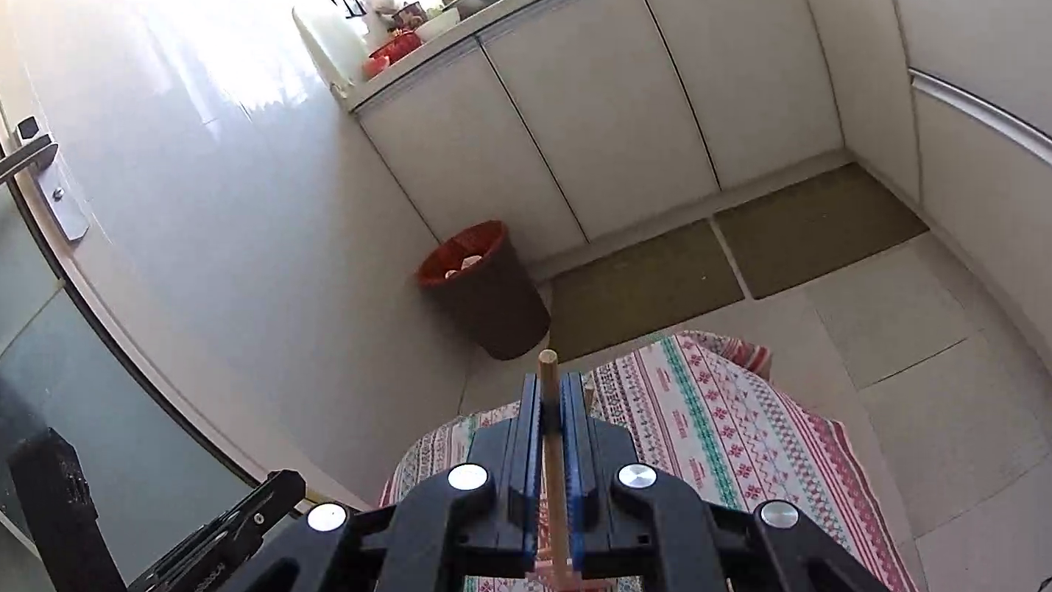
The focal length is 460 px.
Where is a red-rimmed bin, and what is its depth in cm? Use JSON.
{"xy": [492, 300], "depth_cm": 109.3}
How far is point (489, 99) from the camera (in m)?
1.064
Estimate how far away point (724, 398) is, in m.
0.499
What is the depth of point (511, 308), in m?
1.123
